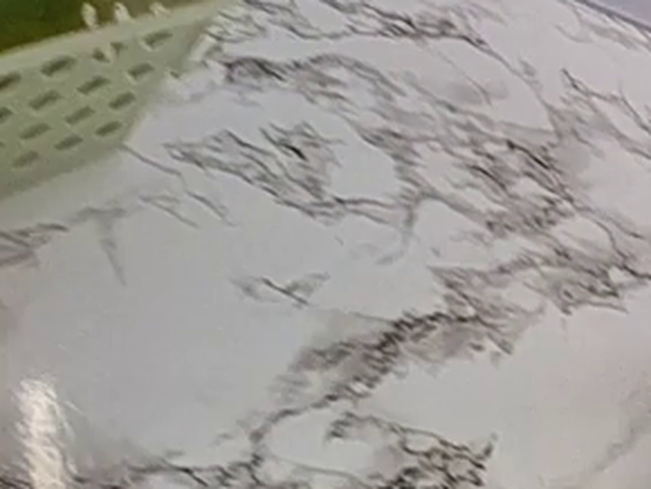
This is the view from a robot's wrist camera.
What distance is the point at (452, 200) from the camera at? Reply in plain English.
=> 12.9in from the camera.
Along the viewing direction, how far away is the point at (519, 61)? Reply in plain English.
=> Approximately 15.9in.
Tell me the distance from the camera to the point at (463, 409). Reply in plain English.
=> Close to 11.0in.
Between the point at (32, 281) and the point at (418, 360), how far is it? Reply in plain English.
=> 5.6in
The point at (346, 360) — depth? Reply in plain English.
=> Maybe 10.5in.
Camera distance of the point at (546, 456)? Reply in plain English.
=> The depth is 11.4in.
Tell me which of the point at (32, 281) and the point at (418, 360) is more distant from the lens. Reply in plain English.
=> The point at (418, 360), by depth.
